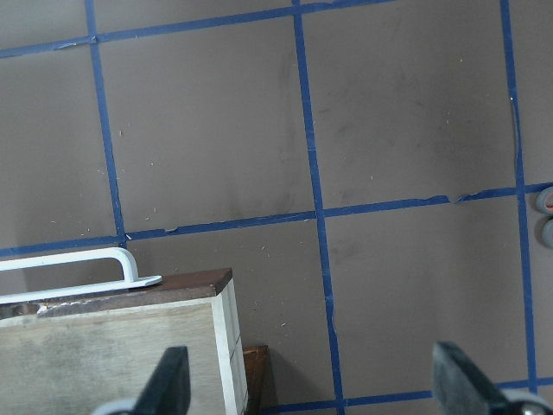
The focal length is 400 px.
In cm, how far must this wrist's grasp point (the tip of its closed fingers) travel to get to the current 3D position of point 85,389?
30.6

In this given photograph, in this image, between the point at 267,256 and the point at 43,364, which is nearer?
the point at 43,364

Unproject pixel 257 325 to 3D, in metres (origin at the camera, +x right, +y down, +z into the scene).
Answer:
(-0.024, 0.144, 0.494)

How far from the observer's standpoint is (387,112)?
0.468 m

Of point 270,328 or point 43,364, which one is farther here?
point 270,328

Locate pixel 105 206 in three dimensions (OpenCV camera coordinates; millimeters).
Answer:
(-209, -3, 488)

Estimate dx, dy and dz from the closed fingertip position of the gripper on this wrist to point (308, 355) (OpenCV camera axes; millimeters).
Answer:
(26, 123, 335)

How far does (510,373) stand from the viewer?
49.0cm

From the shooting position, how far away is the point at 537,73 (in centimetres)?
45.8

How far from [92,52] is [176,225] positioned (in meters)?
0.227

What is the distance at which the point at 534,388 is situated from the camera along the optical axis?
49.0 cm

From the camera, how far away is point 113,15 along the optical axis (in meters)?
0.468

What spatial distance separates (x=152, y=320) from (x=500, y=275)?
399mm

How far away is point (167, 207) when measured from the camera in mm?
486

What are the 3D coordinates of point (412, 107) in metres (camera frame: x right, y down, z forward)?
(0.157, -0.118, 0.466)

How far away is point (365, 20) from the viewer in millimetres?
460

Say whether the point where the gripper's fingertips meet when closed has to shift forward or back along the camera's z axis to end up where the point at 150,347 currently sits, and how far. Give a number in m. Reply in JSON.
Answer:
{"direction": "forward", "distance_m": 0.205}

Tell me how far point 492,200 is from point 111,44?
48.6 cm

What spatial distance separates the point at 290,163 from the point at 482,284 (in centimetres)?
27.3

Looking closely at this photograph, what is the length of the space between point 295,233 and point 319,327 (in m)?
0.119

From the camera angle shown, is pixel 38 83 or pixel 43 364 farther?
pixel 38 83

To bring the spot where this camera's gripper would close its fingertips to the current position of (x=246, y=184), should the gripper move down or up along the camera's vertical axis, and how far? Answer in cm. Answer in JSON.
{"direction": "up", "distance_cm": 8.7}

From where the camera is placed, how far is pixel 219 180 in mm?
481

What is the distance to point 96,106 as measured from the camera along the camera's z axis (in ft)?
1.568

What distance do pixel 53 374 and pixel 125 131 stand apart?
271 mm
